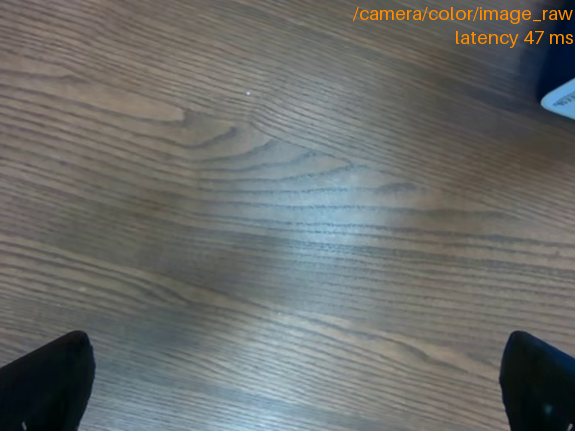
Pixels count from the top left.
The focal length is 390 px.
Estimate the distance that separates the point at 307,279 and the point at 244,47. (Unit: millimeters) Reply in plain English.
From the point at 307,279 to the point at 244,47 it is 184 mm.

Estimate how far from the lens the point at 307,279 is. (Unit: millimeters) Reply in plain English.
The depth at the point at 307,279 is 303 mm.

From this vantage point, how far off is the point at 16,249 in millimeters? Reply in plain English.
The camera sees the point at 16,249 at a depth of 277 mm.

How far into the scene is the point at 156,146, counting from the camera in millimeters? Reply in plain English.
The point at 156,146 sits 288 mm from the camera.

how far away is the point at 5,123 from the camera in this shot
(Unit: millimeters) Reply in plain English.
The z-distance from the camera to the point at 5,123 is 275 mm.

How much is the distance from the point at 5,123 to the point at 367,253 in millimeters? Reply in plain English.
A straight line from the point at 5,123 to the point at 367,253 would be 282 mm long.

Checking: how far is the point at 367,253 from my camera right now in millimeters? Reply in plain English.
The photo places the point at 367,253 at a depth of 309 mm.

